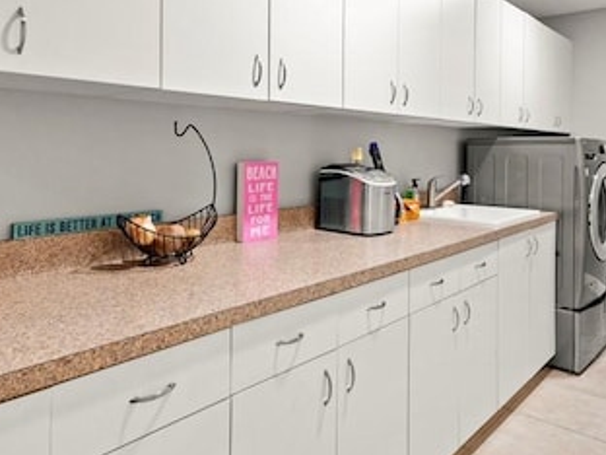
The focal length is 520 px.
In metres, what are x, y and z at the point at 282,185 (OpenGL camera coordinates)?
(-0.09, 0.19, -2.26)

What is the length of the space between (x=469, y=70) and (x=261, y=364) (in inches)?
80.7

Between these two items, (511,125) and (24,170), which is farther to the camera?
(511,125)

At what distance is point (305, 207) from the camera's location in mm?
2340

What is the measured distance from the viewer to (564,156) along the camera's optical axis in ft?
9.62

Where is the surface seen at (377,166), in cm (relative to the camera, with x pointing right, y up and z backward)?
(36, 30, -249)

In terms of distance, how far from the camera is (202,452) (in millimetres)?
1167

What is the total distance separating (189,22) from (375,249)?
981 mm

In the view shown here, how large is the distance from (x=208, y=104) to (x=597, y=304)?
2688 mm

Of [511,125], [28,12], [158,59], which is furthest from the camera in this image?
[511,125]

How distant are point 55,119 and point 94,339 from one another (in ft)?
2.71

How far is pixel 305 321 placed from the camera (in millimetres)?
1391

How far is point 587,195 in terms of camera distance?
9.72 feet

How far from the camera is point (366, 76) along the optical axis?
1.99 m

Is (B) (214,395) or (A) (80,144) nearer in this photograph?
(B) (214,395)

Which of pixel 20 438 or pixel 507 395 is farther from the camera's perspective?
pixel 507 395

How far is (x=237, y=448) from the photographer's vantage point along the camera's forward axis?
1.25 meters

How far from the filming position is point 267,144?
2.16 metres

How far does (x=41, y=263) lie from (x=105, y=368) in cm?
66

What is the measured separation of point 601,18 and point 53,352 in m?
4.50

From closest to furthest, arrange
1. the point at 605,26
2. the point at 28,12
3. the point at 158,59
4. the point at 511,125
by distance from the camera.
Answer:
the point at 28,12, the point at 158,59, the point at 511,125, the point at 605,26

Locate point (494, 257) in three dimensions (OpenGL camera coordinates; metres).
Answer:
(0.85, -0.12, -2.34)

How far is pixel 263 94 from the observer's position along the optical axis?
1608 mm
